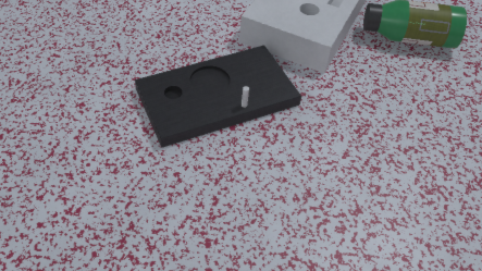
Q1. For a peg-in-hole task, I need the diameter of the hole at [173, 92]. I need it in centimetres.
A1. 1.8 centimetres.

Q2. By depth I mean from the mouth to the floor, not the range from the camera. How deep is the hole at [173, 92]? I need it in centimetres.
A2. 0.7 centimetres.

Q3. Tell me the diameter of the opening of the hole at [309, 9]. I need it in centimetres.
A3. 2.1 centimetres.

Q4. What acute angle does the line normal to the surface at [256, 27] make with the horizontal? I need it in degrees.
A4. 1°.

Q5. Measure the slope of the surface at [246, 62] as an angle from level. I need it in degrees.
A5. 0°.

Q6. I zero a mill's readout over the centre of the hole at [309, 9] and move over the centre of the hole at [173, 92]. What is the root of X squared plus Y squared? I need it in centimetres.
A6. 17.4 centimetres.

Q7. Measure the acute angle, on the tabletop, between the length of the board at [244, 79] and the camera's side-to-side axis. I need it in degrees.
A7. 25°.

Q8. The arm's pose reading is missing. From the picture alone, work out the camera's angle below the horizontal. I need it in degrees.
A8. 51°.

